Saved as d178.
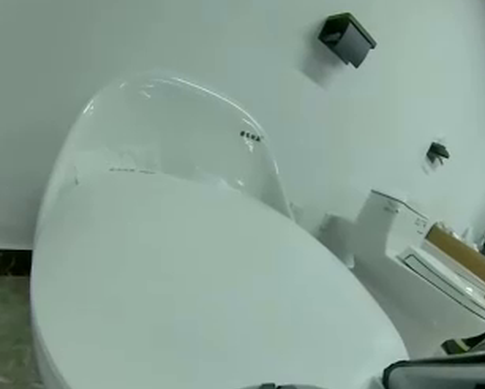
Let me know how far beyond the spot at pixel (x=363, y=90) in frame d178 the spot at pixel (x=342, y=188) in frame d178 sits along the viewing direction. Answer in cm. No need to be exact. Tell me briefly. 15 centimeters, approximately.
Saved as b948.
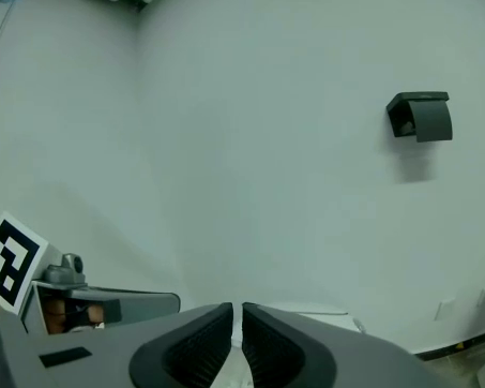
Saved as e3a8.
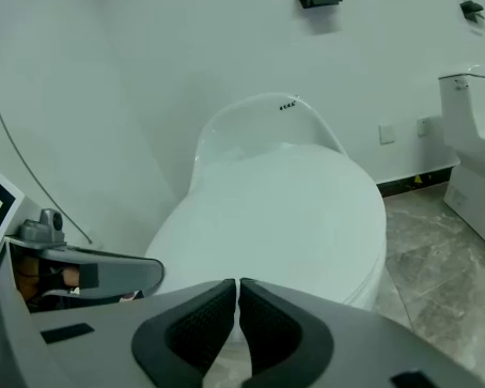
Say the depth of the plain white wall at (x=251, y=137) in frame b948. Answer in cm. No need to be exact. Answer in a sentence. The plain white wall at (x=251, y=137) in frame b948 sits about 57 centimeters away.
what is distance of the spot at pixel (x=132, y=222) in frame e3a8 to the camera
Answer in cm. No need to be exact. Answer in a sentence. I'd estimate 73 centimeters.
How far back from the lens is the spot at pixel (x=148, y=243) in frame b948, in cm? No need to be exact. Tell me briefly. Close to 71 centimeters.
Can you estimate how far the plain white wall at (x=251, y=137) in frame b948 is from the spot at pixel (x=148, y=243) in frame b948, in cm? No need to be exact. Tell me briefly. ~68 centimeters
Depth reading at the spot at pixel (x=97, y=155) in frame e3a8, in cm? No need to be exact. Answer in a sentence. It's about 60 centimeters away.
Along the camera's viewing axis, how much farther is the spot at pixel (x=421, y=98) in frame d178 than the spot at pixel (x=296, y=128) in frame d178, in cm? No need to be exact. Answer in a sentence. The spot at pixel (x=421, y=98) in frame d178 is 23 centimeters farther back.
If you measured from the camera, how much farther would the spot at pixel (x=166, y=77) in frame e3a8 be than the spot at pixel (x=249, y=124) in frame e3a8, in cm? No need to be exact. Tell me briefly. By about 22 centimeters.
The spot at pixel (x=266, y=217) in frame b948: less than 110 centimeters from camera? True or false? true
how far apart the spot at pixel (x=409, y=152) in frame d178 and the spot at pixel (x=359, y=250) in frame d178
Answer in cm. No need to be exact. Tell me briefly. Somewhere around 75 centimeters.
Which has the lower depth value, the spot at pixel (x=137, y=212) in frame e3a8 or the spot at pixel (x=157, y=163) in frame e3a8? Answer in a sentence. The nearer one is the spot at pixel (x=137, y=212) in frame e3a8.
